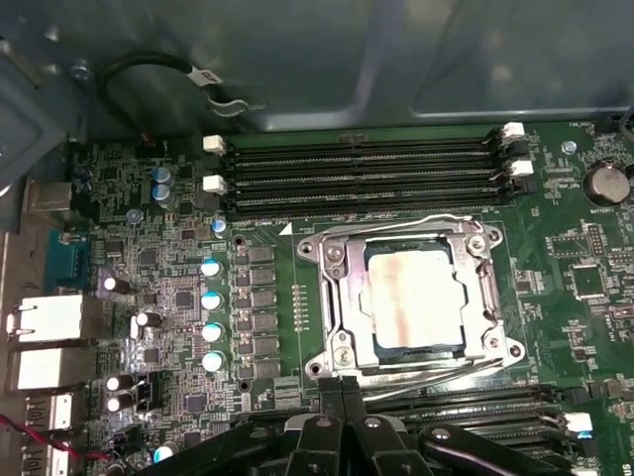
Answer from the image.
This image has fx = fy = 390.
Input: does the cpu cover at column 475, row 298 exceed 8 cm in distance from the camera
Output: Yes.
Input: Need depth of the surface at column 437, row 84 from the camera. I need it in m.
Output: The depth is 0.179 m.
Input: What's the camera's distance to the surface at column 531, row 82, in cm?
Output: I'd estimate 18.3 cm.
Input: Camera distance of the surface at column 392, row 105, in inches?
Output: 7.6 in from the camera.
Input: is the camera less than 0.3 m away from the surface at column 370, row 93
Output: Yes.
